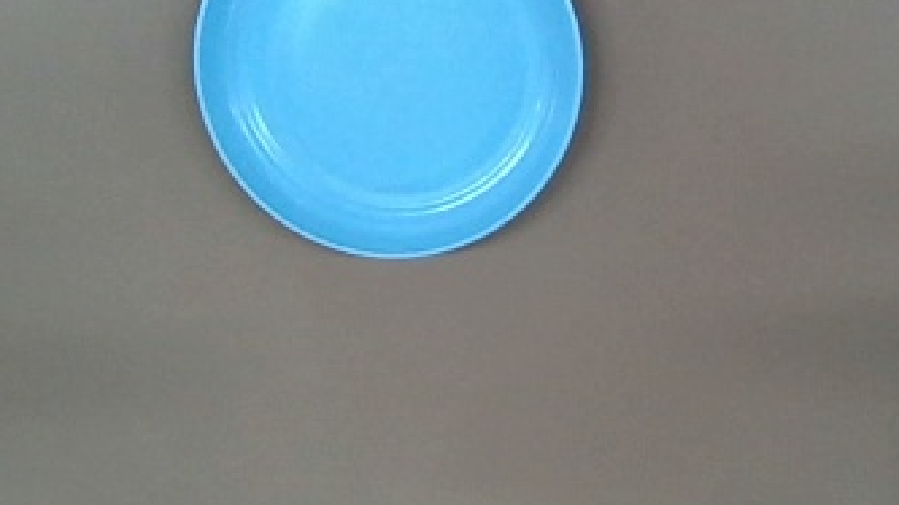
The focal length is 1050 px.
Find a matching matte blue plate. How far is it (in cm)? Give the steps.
Position in the image: (390, 63)
Edge pixels: (193, 64), (584, 64)
Size in pixels = 584 − 193 = 391 px
Real size ≈ 20.2 cm
Distance from the camera = focal length × real size / size in pixels = 1050 × 20.2 / 391 = 54.2 cm
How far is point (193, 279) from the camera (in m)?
0.590
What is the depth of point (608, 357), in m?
0.600
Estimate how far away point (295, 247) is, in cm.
58.5
